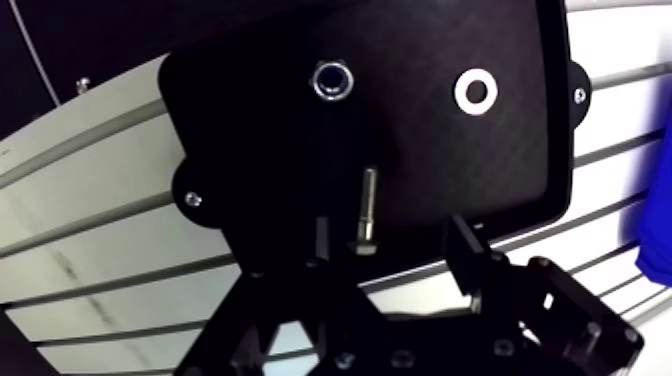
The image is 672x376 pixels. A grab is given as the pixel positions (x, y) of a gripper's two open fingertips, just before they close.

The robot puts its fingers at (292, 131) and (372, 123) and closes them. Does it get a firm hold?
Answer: No

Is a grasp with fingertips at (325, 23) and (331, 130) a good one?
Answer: Yes

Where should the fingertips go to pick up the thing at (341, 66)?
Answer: [[288, 80], [372, 76]]

